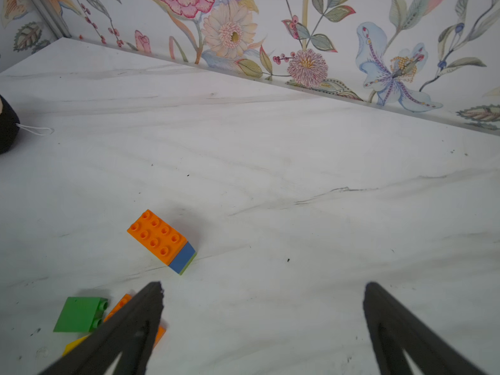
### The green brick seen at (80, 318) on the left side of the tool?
Yes

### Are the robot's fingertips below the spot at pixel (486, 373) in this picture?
No

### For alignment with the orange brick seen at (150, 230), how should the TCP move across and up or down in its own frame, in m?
0.132 m left and 0.074 m down

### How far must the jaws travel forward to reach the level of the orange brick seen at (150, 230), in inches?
5.2 in

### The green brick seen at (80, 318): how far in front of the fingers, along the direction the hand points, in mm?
80 mm

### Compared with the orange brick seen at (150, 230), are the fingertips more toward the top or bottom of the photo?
Bottom

